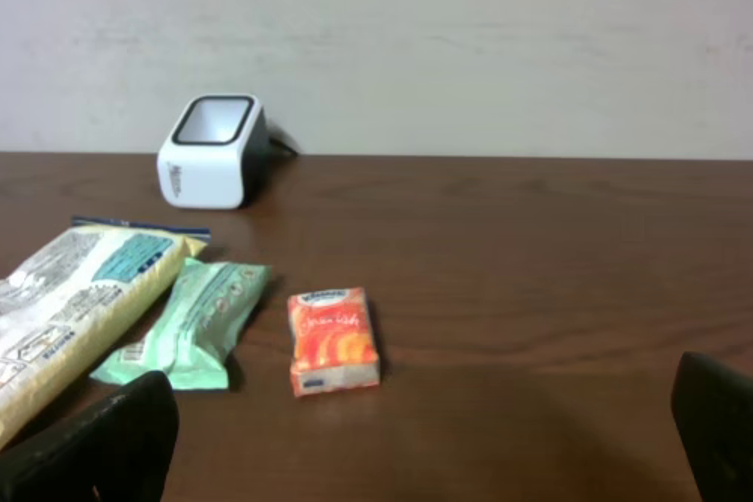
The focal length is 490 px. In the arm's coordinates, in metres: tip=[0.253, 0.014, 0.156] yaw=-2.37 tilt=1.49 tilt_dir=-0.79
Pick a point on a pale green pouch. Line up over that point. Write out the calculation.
Pale green pouch: at (190, 341)
Where the gripper would land: below the picture
Gap right in the picture ≈ -0.136 m
Gap up in the picture ≈ 0.154 m
Picture right, in the arm's axes = (cos(yaw), sin(yaw)) = (cos(-2.37), sin(-2.37)) = (-0.717, -0.697)
Picture up, in the arm's axes = (-sin(yaw), cos(yaw)) = (0.697, -0.717)
Move = gap right * picture right + gap up * picture up = -0.136 * (-0.717, -0.697) + 0.154 * (0.697, -0.717) = (0.205, -0.016) m
Goal = tip + move = (0.253, 0.014) + (0.205, -0.016) = (0.458, -0.002) m
Length of the move = sqrt(0.205^2 + (-0.016)^2) = 0.206 m
Lined up already (within 0.02 m)? 0.206 >= 0.02, so no
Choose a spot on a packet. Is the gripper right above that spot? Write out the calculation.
Packet: at (334, 350)
Where the gripper would land: below the picture
Gap right in the picture ≈ -0.049 m
Gap up in the picture ≈ 0.153 m
Picture right, in the arm's axes = (cos(yaw), sin(yaw)) = (cos(-2.37), sin(-2.37)) = (-0.717, -0.697)
Picture up, in the arm's axes = (-sin(yaw), cos(yaw)) = (0.697, -0.717)
Move = gap right * picture right + gap up * picture up = -0.049 * (-0.717, -0.697) + 0.153 * (0.697, -0.717) = (0.142, -0.076) m
Goal = tip + move = (0.253, 0.014) + (0.142, -0.076) = (0.395, -0.062) m
Length of the move = sqrt(0.142^2 + (-0.076)^2) = 0.161 m
Lined up (within 0.02 m)? 0.161 >= 0.02, so no
